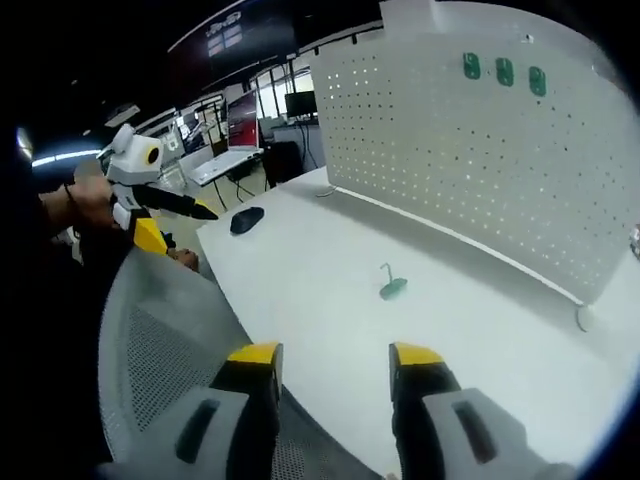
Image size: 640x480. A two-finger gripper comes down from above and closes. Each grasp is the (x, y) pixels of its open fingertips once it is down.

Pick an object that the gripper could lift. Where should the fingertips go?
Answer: [[386, 285], [413, 287]]

